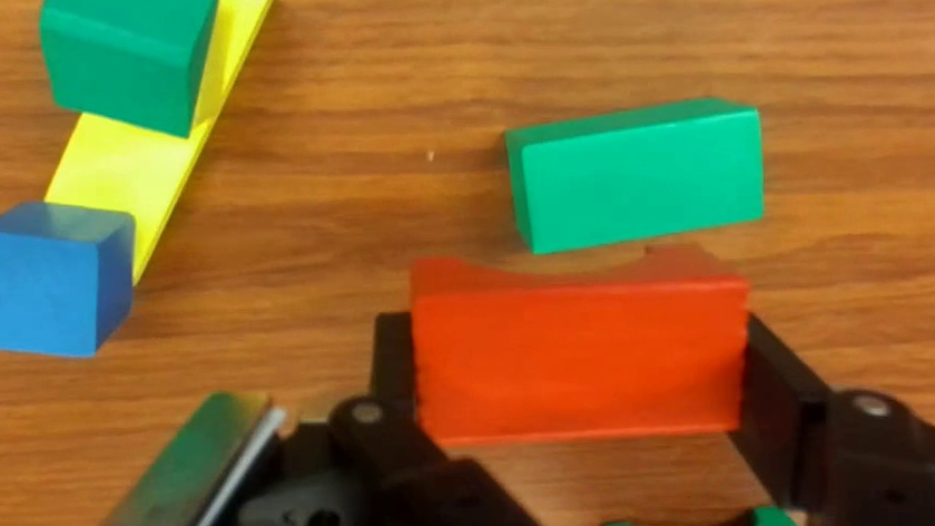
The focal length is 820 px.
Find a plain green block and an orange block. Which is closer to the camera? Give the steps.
Plain green block: pixel (635, 174), depth ≈ 19.9 cm
Orange block: pixel (590, 354), depth ≈ 14.7 cm
Compare the depths: 14.7 < 19.9
Closer: orange block
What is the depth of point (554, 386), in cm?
14.8
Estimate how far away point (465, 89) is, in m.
0.22
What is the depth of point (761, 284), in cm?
24.1
